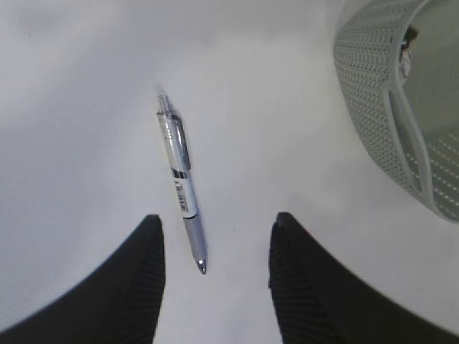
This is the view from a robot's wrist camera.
Which is safer from a crop that removes the bottom part of the photo, the small scrap at (x=405, y=67) or the pen at (x=181, y=179)?
(1) the pen
(2) the small scrap
Answer: (2) the small scrap
Trimming a strip off just one side edge, which side, right or left, would you crop to cut out the small scrap at (x=405, y=67) but keep the pen at (x=181, y=179)?
(1) right
(2) left
Answer: (1) right
Which way does the pen at (x=181, y=179) slide in the picture if it's pulled toward the small scrap at (x=405, y=67), right or left?
(1) right
(2) left
Answer: (1) right
